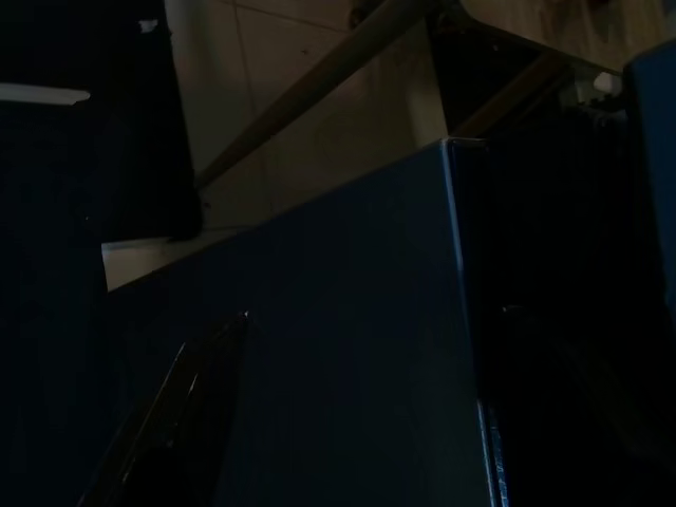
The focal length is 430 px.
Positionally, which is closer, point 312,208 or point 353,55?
point 312,208

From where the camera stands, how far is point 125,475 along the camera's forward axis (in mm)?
63

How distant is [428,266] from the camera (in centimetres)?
17.7

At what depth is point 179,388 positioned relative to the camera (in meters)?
0.077

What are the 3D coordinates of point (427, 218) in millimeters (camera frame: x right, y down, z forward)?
(37, -11, 177)

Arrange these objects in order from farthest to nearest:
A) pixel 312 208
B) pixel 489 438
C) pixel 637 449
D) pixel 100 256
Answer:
pixel 100 256 → pixel 312 208 → pixel 489 438 → pixel 637 449

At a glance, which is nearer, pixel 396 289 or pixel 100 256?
pixel 396 289

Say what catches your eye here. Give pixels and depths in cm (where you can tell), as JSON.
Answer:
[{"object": "slanting wooden table leg", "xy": [316, 78], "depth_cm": 63.8}, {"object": "dark blue-grey fridge door", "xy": [349, 348]}]

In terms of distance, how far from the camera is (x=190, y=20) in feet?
3.339

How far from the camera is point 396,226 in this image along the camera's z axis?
194 millimetres

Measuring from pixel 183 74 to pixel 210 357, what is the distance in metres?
1.048

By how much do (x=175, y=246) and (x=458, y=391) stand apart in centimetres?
85.6

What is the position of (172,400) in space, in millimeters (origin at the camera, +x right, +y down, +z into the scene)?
(-29, 27, 74)

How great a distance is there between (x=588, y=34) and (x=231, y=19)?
34.32 inches

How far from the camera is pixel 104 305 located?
2.526ft

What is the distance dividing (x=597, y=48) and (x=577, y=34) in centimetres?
5.0

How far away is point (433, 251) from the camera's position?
17.4 centimetres

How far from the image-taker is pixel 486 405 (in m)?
0.148
